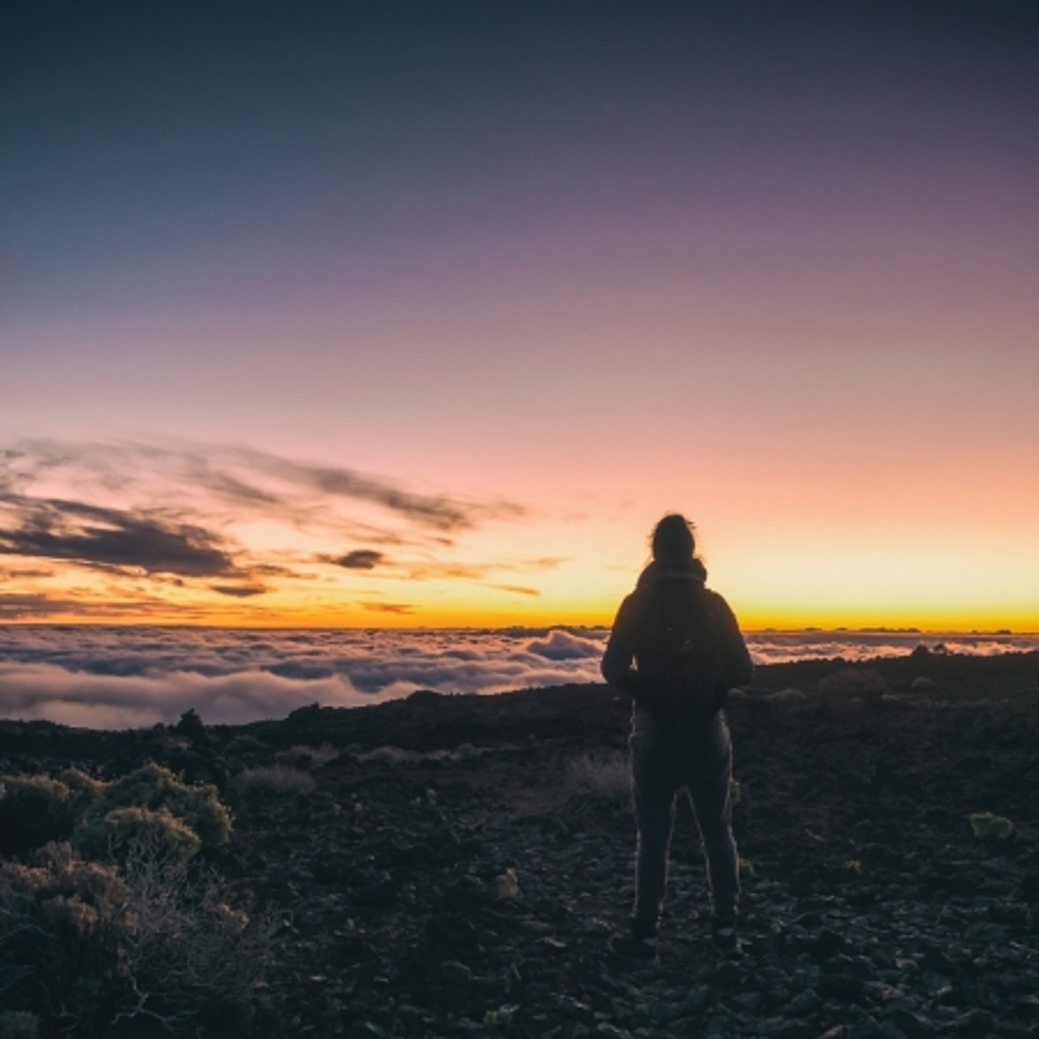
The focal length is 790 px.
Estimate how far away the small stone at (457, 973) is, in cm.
564.8
